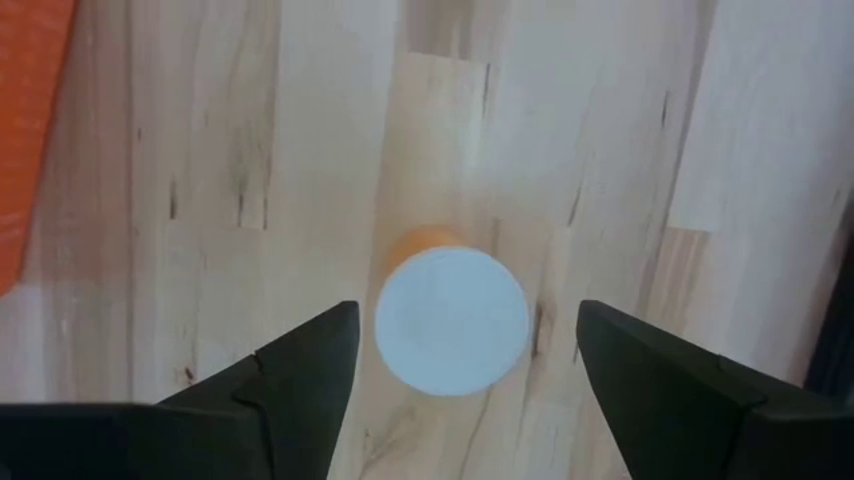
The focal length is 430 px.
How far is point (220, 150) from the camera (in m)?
0.17
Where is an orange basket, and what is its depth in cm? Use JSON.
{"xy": [24, 47], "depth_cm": 13.4}
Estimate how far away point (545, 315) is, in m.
0.20
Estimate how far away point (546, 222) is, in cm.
19.0
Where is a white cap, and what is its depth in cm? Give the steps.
Location: (451, 306)
Opposite edges: (375, 321), (529, 321)
Apparent size = 529 - 375 = 154 px
Real size: about 4.4 cm
Depth = focal length * real size / apparent size = 430 * 4.4 / 154 = 12.3 cm
